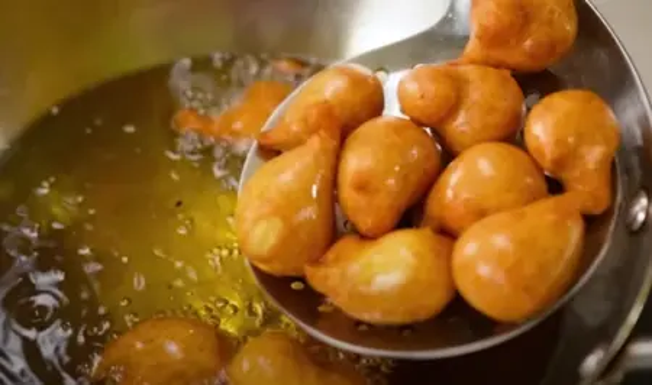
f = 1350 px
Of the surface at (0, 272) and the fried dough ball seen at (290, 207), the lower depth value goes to the fried dough ball seen at (290, 207).
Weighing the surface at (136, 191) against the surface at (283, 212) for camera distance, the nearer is the surface at (283, 212).
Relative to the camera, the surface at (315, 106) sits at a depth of 43cm.
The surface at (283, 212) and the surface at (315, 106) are 4cm apart.
